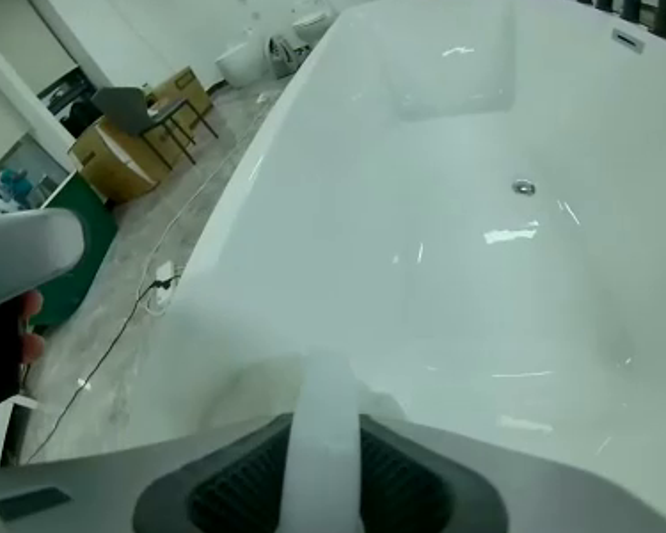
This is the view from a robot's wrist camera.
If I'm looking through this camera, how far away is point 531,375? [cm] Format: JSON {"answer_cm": 40.9}
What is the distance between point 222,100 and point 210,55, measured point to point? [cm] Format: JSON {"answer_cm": 82.9}
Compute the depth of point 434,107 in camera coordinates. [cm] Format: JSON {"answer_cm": 94.7}
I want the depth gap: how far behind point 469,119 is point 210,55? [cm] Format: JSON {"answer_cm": 180.6}
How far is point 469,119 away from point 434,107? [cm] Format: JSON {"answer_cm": 14.7}
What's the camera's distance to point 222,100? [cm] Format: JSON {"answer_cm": 260.4}
